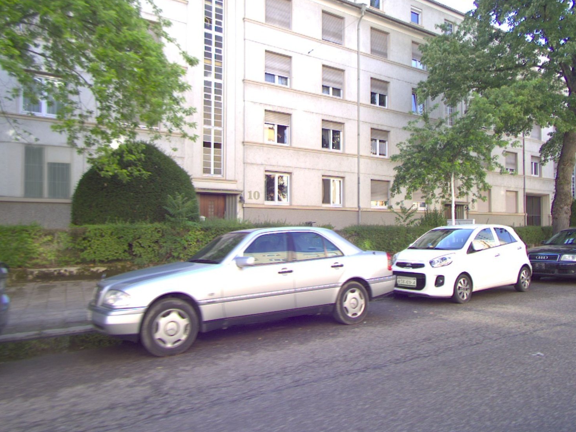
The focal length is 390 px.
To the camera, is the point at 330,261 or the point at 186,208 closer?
the point at 330,261

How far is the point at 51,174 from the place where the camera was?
15.2 metres

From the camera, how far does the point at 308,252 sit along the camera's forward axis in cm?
552

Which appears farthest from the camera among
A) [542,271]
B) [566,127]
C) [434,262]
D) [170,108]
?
[566,127]

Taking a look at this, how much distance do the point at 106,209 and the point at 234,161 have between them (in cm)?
915

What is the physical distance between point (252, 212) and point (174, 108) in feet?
33.7

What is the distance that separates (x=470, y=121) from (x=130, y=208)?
490 inches

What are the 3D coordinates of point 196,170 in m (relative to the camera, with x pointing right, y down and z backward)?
(-4.33, -2.06, -18.20)

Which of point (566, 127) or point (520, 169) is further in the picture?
point (520, 169)

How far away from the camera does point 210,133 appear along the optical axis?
18.8 metres

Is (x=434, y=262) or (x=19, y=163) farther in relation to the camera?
(x=19, y=163)

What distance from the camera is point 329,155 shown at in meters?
21.8

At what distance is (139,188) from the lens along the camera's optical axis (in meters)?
10.8

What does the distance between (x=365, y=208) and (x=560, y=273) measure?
1303cm

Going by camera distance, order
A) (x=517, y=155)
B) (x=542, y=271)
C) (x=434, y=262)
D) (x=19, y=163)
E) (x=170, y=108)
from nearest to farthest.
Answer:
(x=434, y=262)
(x=170, y=108)
(x=542, y=271)
(x=19, y=163)
(x=517, y=155)

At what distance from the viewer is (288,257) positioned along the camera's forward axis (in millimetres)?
5210

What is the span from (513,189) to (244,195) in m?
23.7

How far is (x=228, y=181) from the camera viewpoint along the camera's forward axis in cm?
1889

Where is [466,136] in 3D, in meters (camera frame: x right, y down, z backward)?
(6.43, -2.75, -13.89)

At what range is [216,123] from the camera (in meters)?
18.9

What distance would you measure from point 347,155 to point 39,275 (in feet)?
56.1

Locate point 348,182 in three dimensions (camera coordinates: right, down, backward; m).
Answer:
(3.52, -1.91, -22.55)

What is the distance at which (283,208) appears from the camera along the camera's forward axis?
20.3 m
